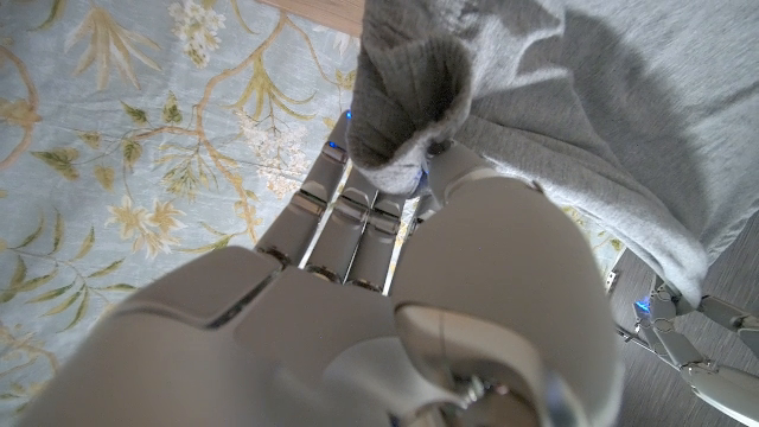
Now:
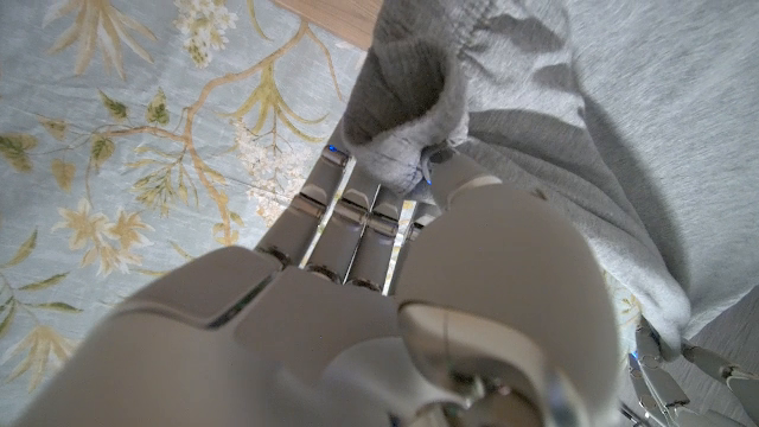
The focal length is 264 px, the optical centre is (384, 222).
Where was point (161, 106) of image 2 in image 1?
[174, 107]
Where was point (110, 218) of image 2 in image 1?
[149, 209]
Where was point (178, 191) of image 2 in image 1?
[200, 178]
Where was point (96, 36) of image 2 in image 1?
[110, 53]
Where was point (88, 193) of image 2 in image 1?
[128, 191]
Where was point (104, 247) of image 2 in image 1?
[148, 234]
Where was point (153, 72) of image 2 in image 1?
[162, 79]
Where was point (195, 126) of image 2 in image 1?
[204, 120]
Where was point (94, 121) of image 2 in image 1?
[121, 128]
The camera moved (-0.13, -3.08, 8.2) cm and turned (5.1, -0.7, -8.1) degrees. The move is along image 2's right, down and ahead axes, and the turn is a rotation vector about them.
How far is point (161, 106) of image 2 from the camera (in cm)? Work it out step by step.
In image 1: (174, 107)
Lens distortion: small, but non-square pixels can throw off triangulation
Estimated depth ≈ 36.6 cm
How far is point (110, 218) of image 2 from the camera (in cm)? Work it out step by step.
In image 1: (149, 209)
Lens distortion: small
Corrected for the turn = (149, 209) rotated by (-5.1, 0.7, 8.1) degrees = (159, 200)
Disparity in x = 159 - 110 = 49 px
Pixels from centre = 159 - 384 = -225 px
Depth = (focal length × move right - pixels from centre × move ahead) / disparity = (264 × (-0.13) - (-225) × 8.2) / 49 = (-34.32 - (-1845)) / 49 = 1810.68 / 49 = 37.0 cm
